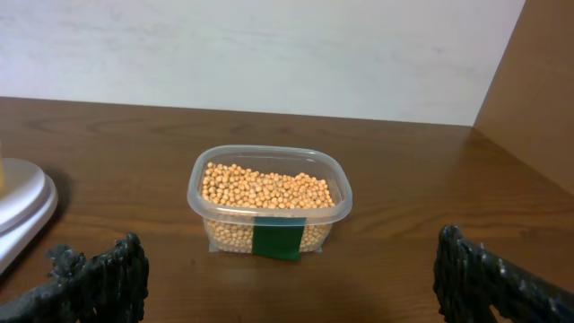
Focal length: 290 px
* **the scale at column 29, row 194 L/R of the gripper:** left
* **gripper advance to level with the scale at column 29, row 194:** 174 mm
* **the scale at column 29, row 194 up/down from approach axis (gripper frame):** 80 mm down
